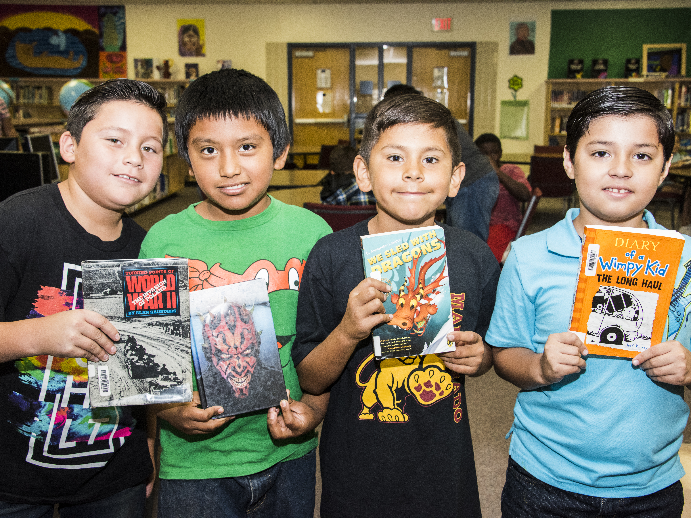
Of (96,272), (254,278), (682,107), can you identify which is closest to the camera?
(96,272)

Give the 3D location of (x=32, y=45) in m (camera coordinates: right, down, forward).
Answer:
(-6.07, -4.14, 10.06)

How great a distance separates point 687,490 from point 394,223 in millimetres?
1431

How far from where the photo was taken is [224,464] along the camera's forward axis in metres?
1.05

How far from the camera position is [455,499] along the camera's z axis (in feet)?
3.42

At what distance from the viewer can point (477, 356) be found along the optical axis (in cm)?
102

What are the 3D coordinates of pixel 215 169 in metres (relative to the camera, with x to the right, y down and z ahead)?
(-0.27, -0.19, 1.08)

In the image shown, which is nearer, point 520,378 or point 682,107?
point 520,378

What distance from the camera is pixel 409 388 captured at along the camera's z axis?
3.48ft

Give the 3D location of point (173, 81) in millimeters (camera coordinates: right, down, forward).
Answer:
(-3213, -3316, 9698)

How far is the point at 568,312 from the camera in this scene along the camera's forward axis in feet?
3.34

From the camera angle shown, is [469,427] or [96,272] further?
[469,427]

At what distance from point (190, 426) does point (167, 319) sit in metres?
0.22

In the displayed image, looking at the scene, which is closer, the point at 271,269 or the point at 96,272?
the point at 96,272

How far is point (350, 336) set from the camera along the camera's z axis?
3.08 ft

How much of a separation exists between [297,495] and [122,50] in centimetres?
1097

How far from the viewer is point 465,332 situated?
1001 mm

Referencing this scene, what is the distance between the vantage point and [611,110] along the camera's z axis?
1.00 metres

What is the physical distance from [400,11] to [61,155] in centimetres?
1014

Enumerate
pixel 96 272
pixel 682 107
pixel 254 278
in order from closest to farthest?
pixel 96 272, pixel 254 278, pixel 682 107

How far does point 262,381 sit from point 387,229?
0.40 m

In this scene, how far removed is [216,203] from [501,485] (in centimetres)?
171

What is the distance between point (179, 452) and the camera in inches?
42.2
